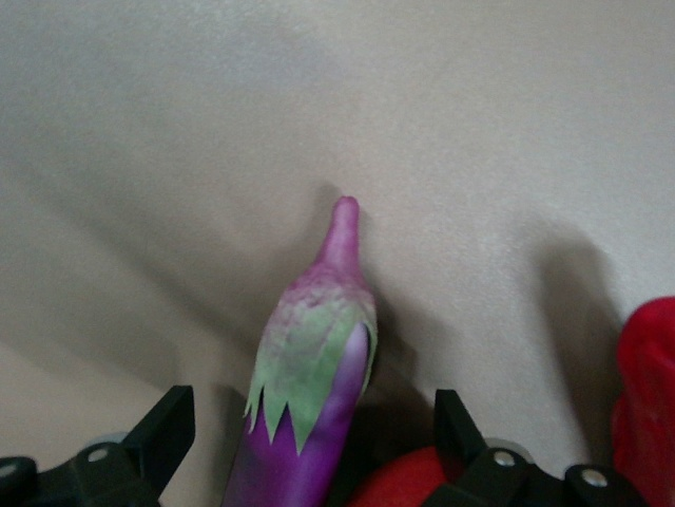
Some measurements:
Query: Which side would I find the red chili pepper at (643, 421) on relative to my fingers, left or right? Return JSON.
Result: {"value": "right"}
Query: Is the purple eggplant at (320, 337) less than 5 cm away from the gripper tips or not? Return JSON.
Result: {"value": false}
